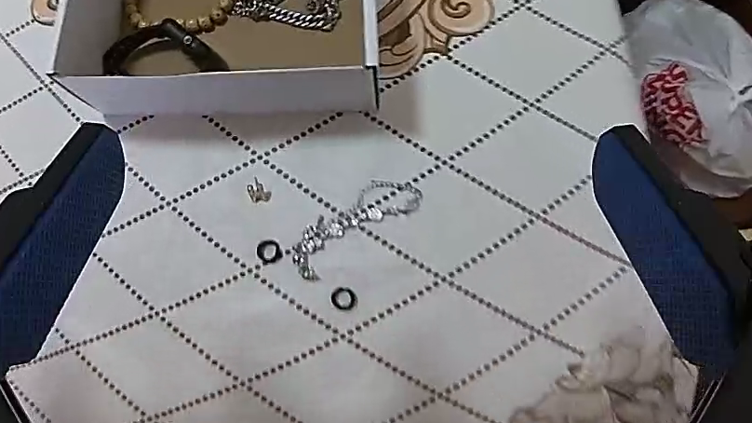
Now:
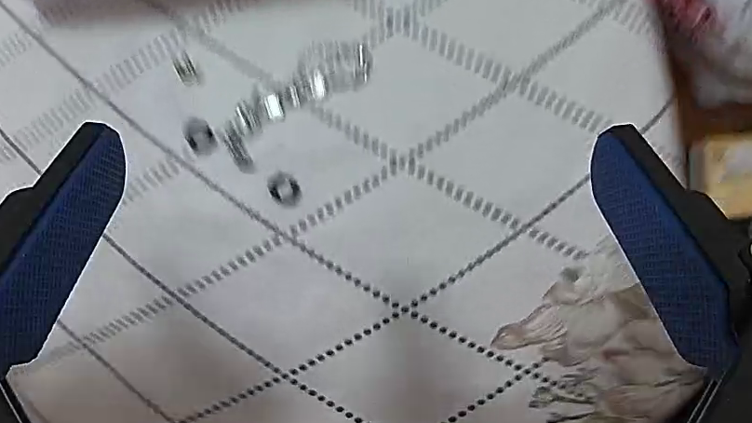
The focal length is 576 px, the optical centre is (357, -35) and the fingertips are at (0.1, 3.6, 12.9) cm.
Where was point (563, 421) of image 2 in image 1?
out of view
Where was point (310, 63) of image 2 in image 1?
[369, 199]
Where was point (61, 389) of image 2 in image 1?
out of view
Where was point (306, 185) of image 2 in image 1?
[362, 296]
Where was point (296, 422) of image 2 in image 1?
out of view
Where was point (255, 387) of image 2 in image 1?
out of view
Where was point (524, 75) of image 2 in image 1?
[547, 209]
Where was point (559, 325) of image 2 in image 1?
[563, 407]
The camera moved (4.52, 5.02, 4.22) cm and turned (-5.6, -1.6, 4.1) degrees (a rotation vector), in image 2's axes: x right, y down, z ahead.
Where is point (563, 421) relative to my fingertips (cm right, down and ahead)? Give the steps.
Match in image 1: out of view, so can't triangulate
Estimated depth: about 17.9 cm
Right of the camera: about 9.0 cm
Down from the camera: about 19.8 cm
Offset = (right, down, depth) - fingertips = (9.0, 19.8, 17.9) - (0.1, 3.6, 12.9) = (8.9, 16.2, 5.0) cm
Would closing now pinch that exact spot? no
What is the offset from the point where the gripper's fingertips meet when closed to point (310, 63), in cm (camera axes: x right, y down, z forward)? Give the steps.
Match in image 1: (369, 199)
Lens distortion: small
With the camera's turn undone = (369, 199) rotated by (5.6, 1.6, -4.1) degrees = (399, 134)
Shift in x = 399 - 310 = 89 px
Pixels from centre = 399 - 357 = 42 px
Depth = (focal length * move right - pixels from centre * move ahead) / shift = (576 * 4.52 - 42 * 4.22) / 89 = (2603.52 - 177.24) / 89 = 2426.28 / 89 = 27.3 cm
Right of the camera = (x - centre x) * depth / focal length = (310 - 357) * 27.3 / 576 = -2.2 cm
Down from the camera = (y - centre y) * depth / focal length = (63 - (-35)) * 27.3 / 576 = 4.6 cm
Offset = (right, down, depth) - fingertips = (-2.2, 4.6, 27.3) - (0.1, 3.6, 12.9) = (-2.3, 1.0, 14.4) cm
Would closing now pinch that exact spot? no
